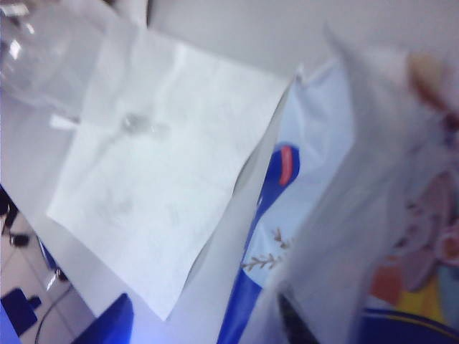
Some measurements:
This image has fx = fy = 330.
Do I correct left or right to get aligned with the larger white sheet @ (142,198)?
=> Left.
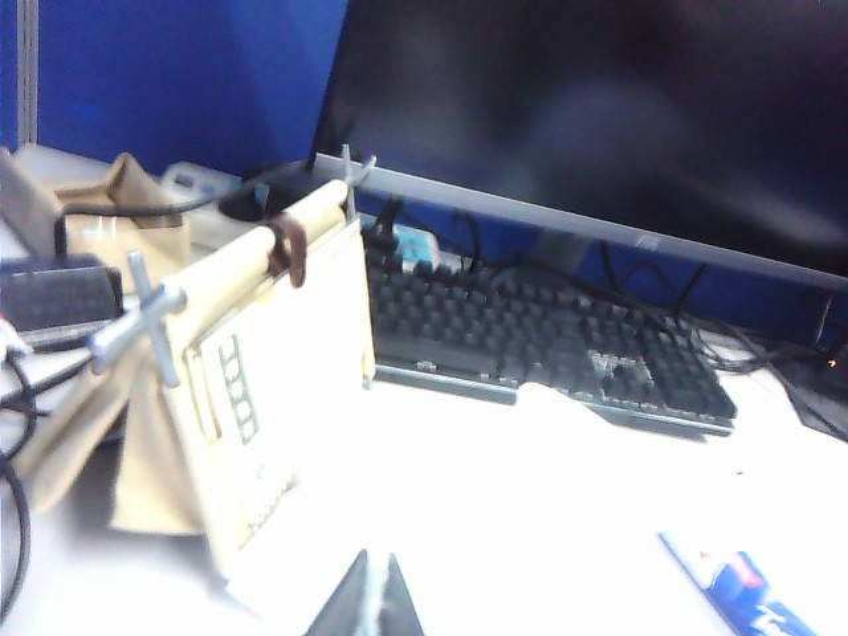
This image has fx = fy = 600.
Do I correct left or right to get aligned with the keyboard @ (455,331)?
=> Right.
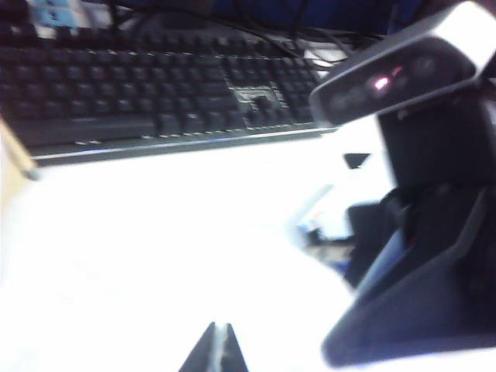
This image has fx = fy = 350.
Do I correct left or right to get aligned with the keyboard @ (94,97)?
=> Left.
